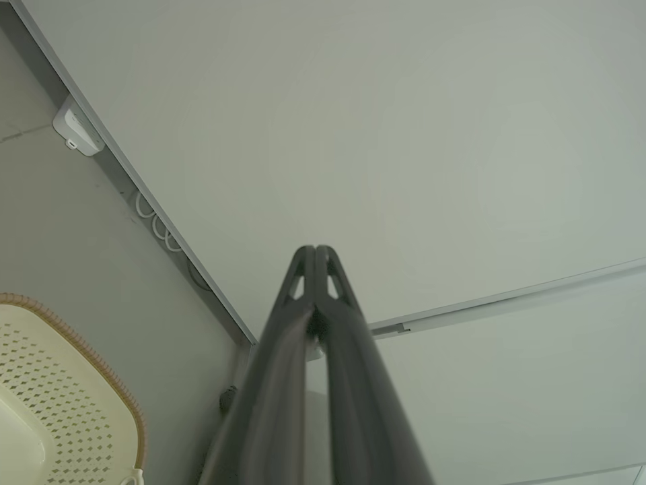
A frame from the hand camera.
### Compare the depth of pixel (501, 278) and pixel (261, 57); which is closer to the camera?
Pixel (261, 57)

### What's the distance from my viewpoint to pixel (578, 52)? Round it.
0.53 meters

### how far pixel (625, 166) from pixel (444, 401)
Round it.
0.86 meters

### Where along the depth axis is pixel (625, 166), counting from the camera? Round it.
0.64 meters

